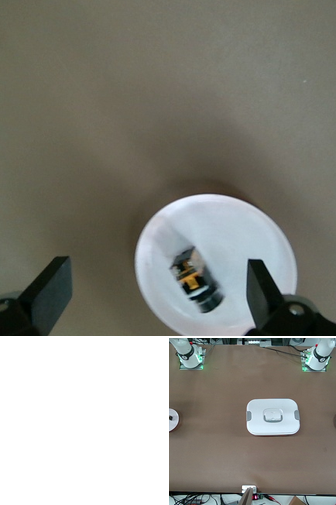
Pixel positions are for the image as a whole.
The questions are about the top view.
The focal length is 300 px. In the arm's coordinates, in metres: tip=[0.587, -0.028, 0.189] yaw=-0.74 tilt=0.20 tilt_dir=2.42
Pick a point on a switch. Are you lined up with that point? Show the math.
Switch: pixel (196, 280)
Where the gripper would land: (204, 187)
Gap right in the image ≈ -0.005 m
Gap up in the image ≈ -0.100 m
Image right, in the arm's axes = (cos(yaw), sin(yaw)) = (cos(-0.74), sin(-0.74)) = (0.738, -0.674)
Image up, in the arm's axes = (-sin(yaw), cos(yaw)) = (0.674, 0.738)
Move = gap right × image right + gap up × image up = -0.005 × (0.738, -0.674) + (-0.100) × (0.674, 0.738) = (-0.071, -0.070) m
New position = tip + move = (0.587, -0.028) + (-0.071, -0.070) = (0.516, -0.098) m
Length of the move = √((-0.071)² + (-0.070)²) = 0.100 m
Lined up (within 0.02 m)? 0.100 ≥ 0.02, so no
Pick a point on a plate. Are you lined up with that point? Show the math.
Plate: pixel (242, 233)
Where the gripper would land: (204, 187)
Gap right in the image ≈ 0.044 m
Gap up in the image ≈ -0.050 m
Image right, in the arm's axes = (cos(yaw), sin(yaw)) = (cos(-0.74), sin(-0.74)) = (0.738, -0.674)
Image up, in the arm's axes = (-sin(yaw), cos(yaw)) = (0.674, 0.738)
Move = gap right × image right + gap up × image up = 0.044 × (0.738, -0.674) + (-0.050) × (0.674, 0.738) = (-0.001, -0.067) m
New position = tip + move = (0.587, -0.028) + (-0.001, -0.067) = (0.586, -0.095) m
Length of the move = √((-0.001)² + (-0.067)²) = 0.067 m
Lined up (within 0.02 m)? 0.067 ≥ 0.02, so no
